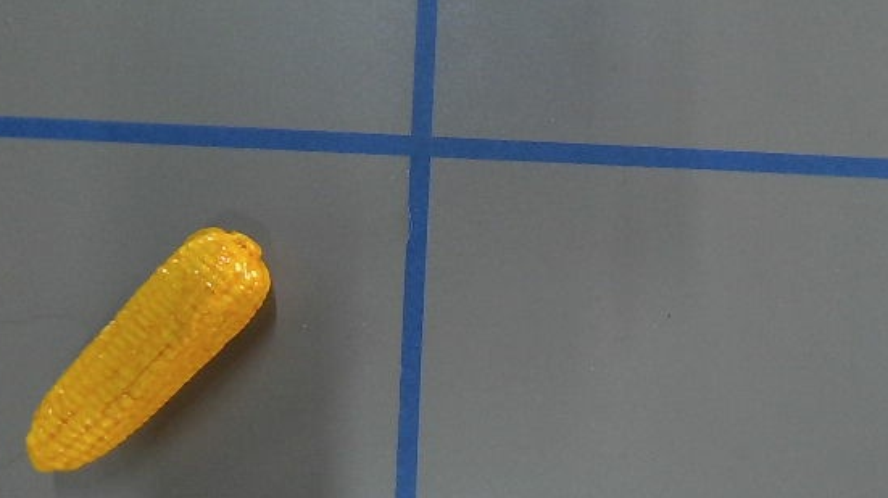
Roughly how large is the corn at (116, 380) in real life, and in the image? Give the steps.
Actual size: about 13.5 cm
Edge pixels: (33, 465), (254, 243)
Size in pixels = sqrt((254 - 33)^2 + (465 - 243)^2) = 313 px
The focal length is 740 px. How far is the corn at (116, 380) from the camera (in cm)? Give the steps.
Depth = focal length * actual size / size in pixels = 740 * 13.5 / 313 = 31.9 cm
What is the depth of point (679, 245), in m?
0.368
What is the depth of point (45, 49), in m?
0.353
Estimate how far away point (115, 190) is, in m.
0.354
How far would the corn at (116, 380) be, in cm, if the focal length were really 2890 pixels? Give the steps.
Depth = focal length * actual size / size in pixels = 2890 * 13.5 / 313 = 124.6 cm
